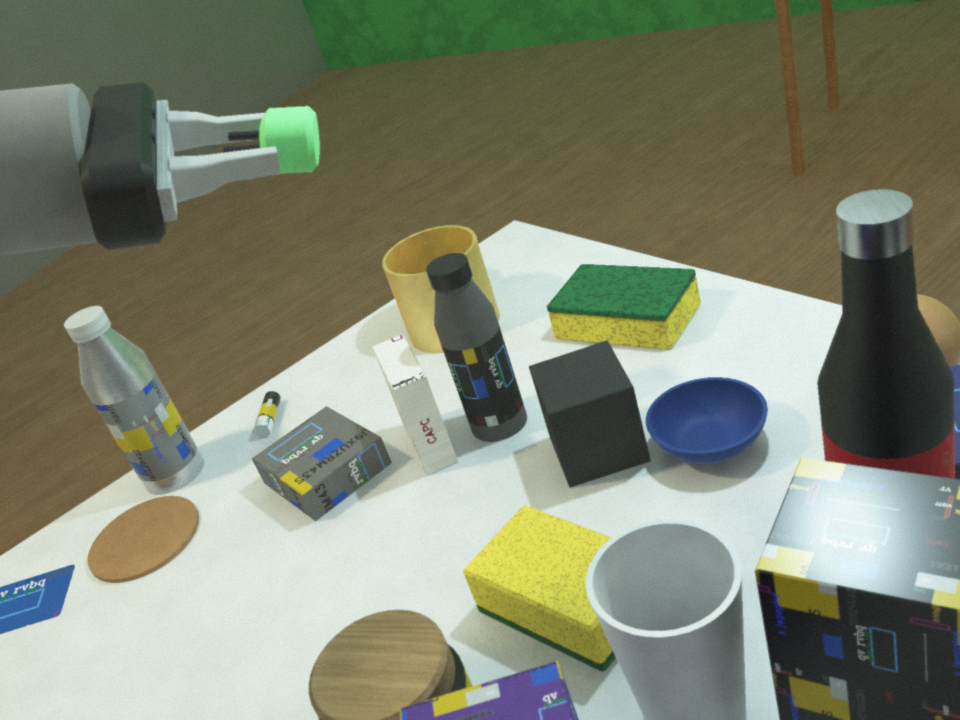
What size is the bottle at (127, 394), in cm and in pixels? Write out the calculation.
Real size: about 16.3 cm
Opposite edges: (80, 311), (181, 487)
Apparent size = sqrt((181 - 80)^2 + (487 - 311)^2) = 203 px
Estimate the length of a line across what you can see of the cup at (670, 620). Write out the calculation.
Real size: about 6.3 cm
Opposite edges: (600, 622), (742, 618)
Apparent size = sqrt((742 - 600)^2 + (622 - 618)^2) = 142 px
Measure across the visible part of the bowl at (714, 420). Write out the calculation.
Real size: about 7.9 cm
Opposite edges: (645, 420), (765, 420)
Apparent size = 765 - 645 = 120 px
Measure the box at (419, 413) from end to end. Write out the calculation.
Real size: about 10.4 cm
Opposite edges: (390, 339), (441, 468)
Apparent size = sqrt((441 - 390)^2 + (468 - 339)^2) = 139 px
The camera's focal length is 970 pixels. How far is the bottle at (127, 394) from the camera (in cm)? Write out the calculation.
Distance from the camera = focal length * real size / apparent size = 970 * 16.3 / 203 = 77.9 cm
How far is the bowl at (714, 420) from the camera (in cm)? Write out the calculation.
Distance from the camera = focal length * real size / apparent size = 970 * 7.9 / 120 = 63.9 cm
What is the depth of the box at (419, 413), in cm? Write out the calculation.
Distance from the camera = focal length * real size / apparent size = 970 * 10.4 / 139 = 72.6 cm
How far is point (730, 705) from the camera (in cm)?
45.7
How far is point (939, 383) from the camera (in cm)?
43.7
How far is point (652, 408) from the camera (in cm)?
67.1
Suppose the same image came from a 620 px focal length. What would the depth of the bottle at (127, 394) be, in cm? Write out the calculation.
Distance from the camera = focal length * real size / apparent size = 620 * 16.3 / 203 = 49.8 cm
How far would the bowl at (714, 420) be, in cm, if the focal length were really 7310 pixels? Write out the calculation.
Distance from the camera = focal length * real size / apparent size = 7310 * 7.9 / 120 = 481.2 cm
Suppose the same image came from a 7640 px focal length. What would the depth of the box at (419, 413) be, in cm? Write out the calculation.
Distance from the camera = focal length * real size / apparent size = 7640 * 10.4 / 139 = 571.6 cm
